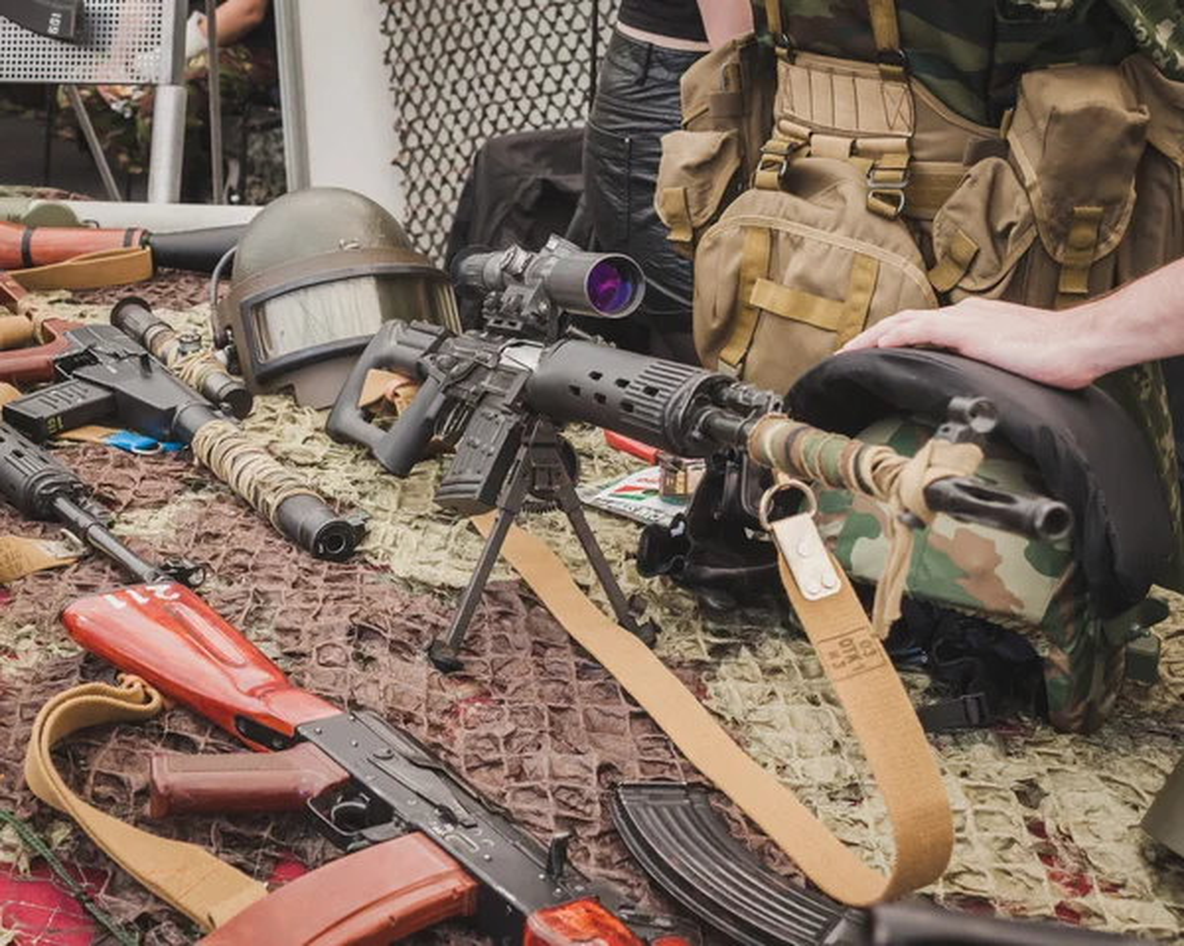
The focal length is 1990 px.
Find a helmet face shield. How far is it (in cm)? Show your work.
Location: (328, 316)
Edge pixels: (235, 350), (446, 275)
Apparent span = √((446 - 235)² + (350 - 275)²) = 224 px
Actual span ≈ 24.3 cm
Distance from the camera = focal length · actual span / apparent span = 1990 · 24.3 / 224 = 215.9 cm
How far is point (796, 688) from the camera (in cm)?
156.2
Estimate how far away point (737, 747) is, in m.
1.47
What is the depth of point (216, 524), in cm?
184.4
